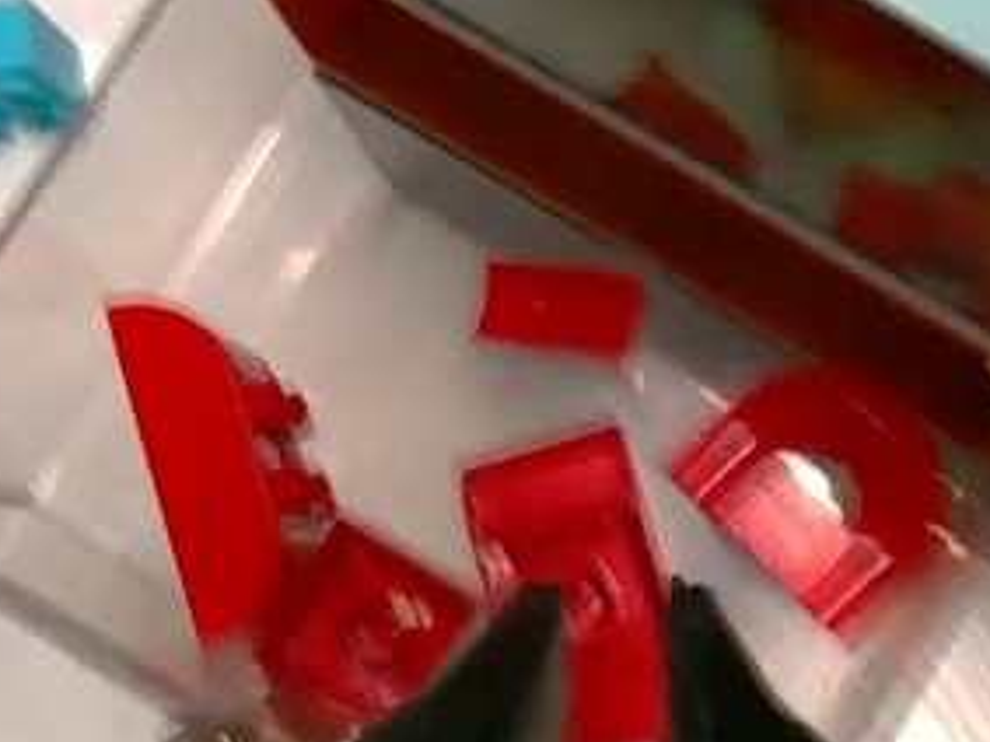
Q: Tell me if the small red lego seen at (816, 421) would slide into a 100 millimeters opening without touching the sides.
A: Yes
